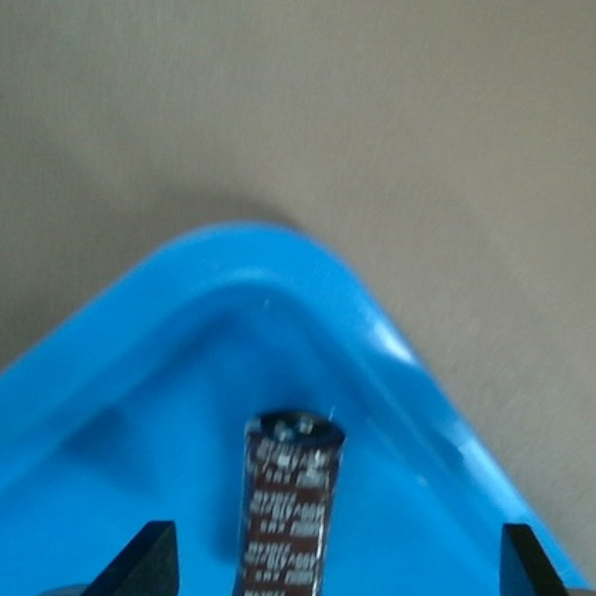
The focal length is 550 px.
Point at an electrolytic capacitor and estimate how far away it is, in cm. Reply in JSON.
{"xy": [291, 446], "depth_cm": 15.1}
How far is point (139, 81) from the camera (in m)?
0.149
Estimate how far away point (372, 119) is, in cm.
16.2
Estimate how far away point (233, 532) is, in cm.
18.3
